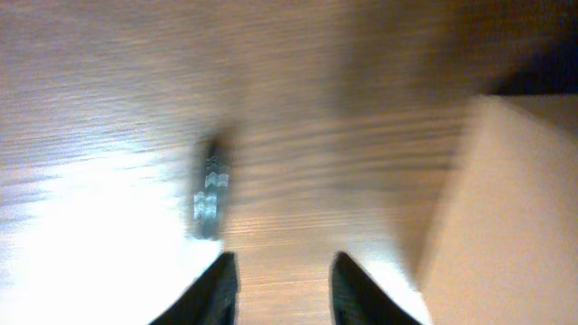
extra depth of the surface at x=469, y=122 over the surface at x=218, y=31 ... 2.1 centimetres
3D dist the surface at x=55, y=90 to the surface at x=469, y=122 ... 16.8 centimetres
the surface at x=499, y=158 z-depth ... 10.8 centimetres
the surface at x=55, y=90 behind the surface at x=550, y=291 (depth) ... 2.6 centimetres
